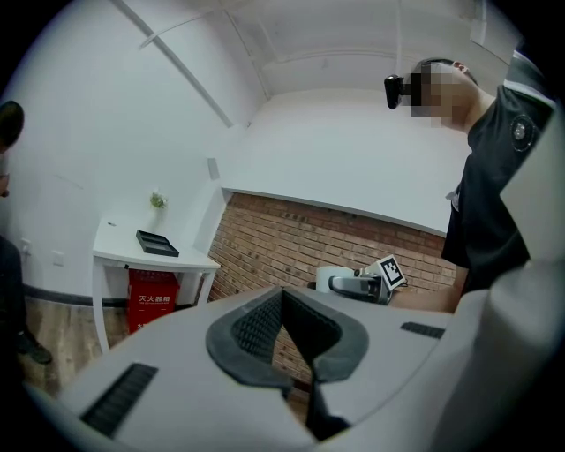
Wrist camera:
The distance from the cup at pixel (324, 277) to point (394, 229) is 87.6 centimetres.
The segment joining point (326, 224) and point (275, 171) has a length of 59.7 centimetres.
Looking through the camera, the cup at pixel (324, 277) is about 25.2 centimetres away.
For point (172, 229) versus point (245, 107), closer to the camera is point (172, 229).
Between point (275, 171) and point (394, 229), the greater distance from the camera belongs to point (275, 171).
